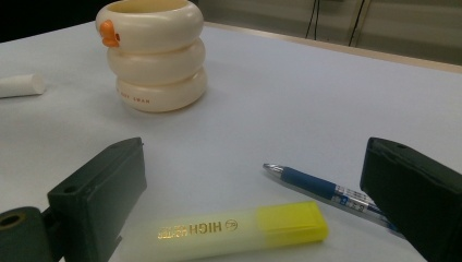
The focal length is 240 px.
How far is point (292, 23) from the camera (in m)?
1.444
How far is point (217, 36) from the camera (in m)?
0.457
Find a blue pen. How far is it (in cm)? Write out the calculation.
Position in the image: (347, 199)
Endpoints: (332, 204), (340, 185)
Span in pixels = √((340 - 332)² + (204 - 185)²) = 21 px
Physical span ≈ 1.5 cm
Depth = focal length · physical span / span in pixels = 240 · 1.5 / 21 = 17.1 cm
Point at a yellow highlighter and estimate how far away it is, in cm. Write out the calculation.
Position in the image: (270, 226)
Endpoints: (121, 247), (323, 219)
Span in pixels = √((323 - 121)² + (247 - 219)²) = 204 px
Physical span ≈ 12.4 cm
Depth = focal length · physical span / span in pixels = 240 · 12.4 / 204 = 14.6 cm
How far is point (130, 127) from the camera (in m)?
0.238
